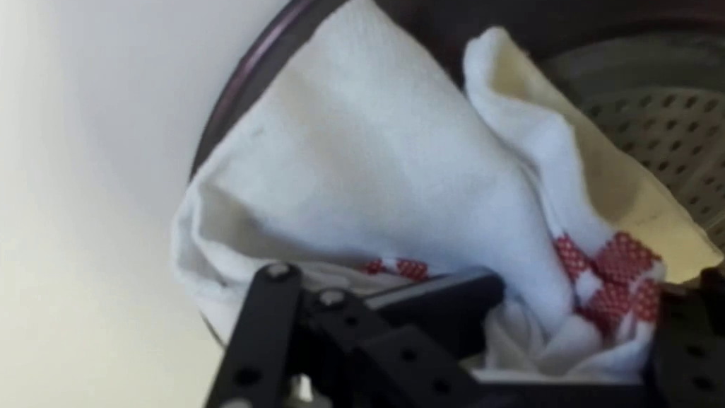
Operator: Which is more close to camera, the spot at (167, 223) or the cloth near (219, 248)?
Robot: The cloth near (219, 248).
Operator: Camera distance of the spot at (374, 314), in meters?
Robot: About 0.110 m.
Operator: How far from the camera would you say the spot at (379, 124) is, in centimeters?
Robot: About 13.6 cm.
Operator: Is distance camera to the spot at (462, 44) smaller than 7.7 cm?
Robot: No.
